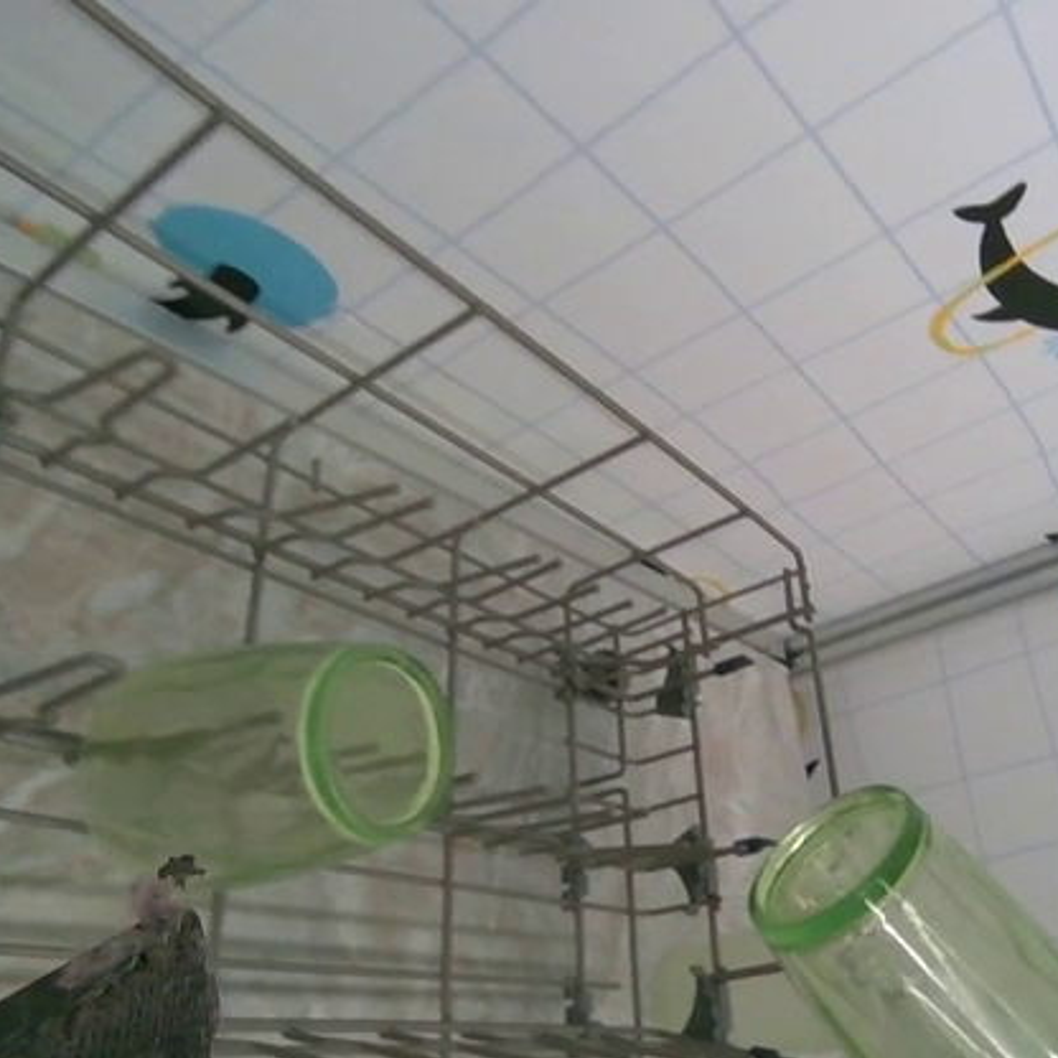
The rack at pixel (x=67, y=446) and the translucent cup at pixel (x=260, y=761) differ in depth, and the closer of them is the translucent cup.
